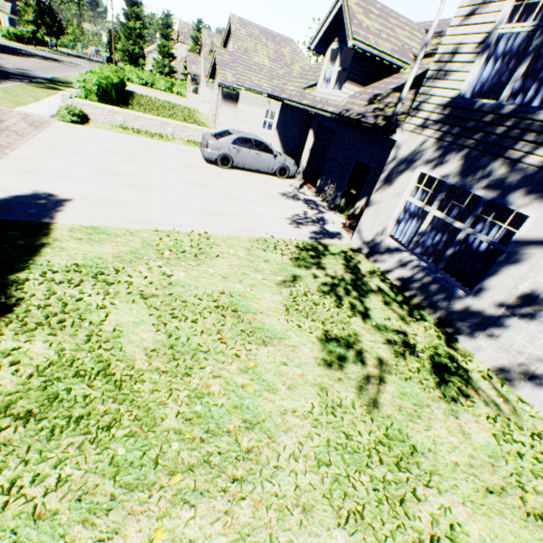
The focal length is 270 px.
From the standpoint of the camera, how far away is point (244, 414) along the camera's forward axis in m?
3.46

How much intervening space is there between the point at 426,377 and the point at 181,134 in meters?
17.0

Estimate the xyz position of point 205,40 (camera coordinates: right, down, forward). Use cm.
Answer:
(-780, -2712, 3218)

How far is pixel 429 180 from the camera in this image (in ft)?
23.2

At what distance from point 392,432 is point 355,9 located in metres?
12.1

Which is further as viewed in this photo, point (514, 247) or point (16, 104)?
point (16, 104)

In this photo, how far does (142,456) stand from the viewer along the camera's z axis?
2797 millimetres

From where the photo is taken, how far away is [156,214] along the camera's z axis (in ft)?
24.1

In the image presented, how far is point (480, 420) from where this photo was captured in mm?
4357

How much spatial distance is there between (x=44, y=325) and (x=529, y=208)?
8085 mm

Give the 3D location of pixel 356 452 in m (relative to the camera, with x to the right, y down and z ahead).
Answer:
(1.06, 2.25, 3.40)

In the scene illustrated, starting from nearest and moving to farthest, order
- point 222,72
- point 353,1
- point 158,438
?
point 158,438 → point 353,1 → point 222,72

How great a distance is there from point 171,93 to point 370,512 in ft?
164

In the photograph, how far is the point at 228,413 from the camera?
3.42 m

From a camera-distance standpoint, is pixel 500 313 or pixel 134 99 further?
pixel 134 99

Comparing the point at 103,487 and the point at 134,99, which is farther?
the point at 134,99

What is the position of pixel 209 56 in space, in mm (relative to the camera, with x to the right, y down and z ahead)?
(-7208, -24887, 31773)

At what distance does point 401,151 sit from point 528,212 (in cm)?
351

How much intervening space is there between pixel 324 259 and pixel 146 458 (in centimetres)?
608

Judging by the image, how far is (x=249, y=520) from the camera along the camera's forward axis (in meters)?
2.62

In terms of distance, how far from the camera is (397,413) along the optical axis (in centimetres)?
406

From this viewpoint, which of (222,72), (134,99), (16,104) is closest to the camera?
(16,104)

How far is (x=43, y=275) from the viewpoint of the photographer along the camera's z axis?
4.46 m
